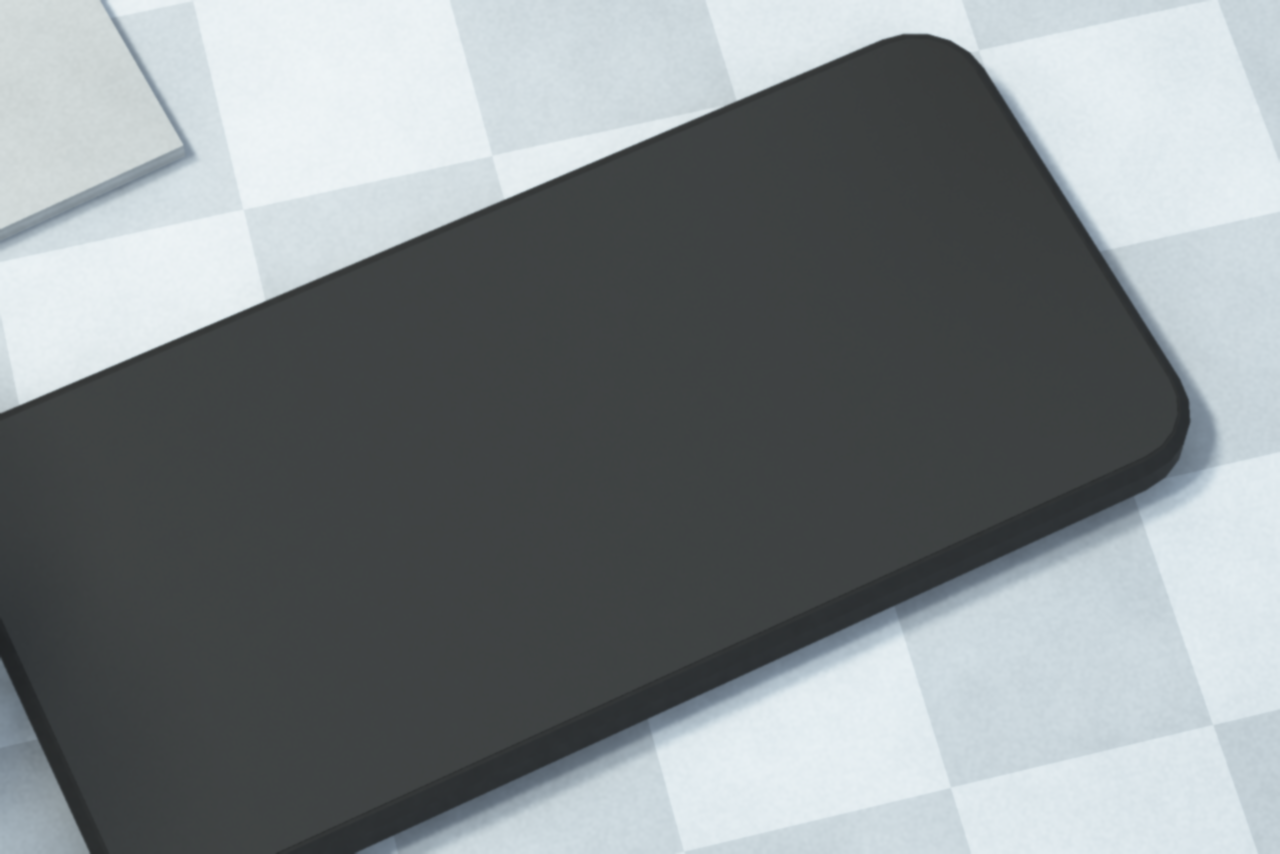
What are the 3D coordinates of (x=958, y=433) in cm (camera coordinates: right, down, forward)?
(4.3, 0.1, 51.3)

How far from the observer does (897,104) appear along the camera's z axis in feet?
1.760

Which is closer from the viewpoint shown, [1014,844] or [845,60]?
[1014,844]

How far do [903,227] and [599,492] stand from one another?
0.191ft

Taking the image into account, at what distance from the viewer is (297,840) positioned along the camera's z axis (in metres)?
0.487

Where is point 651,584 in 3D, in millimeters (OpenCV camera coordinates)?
(2, 21, 503)

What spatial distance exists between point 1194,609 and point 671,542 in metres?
0.071

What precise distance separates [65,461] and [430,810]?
0.069 meters

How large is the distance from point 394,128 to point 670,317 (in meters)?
0.053

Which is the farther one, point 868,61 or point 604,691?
point 868,61

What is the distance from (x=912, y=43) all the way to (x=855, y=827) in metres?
0.116

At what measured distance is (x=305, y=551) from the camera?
0.505 meters

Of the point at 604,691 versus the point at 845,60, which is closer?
the point at 604,691

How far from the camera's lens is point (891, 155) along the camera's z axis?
1.748 feet

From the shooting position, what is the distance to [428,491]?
0.509m

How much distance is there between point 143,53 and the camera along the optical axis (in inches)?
21.63

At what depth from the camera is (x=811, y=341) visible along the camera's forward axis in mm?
519

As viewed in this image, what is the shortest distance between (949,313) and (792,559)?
4.3cm

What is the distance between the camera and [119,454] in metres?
0.511

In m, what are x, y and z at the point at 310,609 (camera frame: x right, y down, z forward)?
(-0.043, 0.024, 0.501)

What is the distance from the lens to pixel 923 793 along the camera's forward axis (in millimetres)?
499
